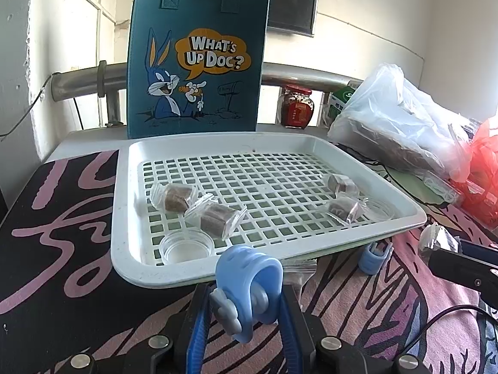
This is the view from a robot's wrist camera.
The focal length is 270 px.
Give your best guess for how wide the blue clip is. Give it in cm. 2.7 centimetres
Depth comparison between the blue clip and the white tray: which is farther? the white tray
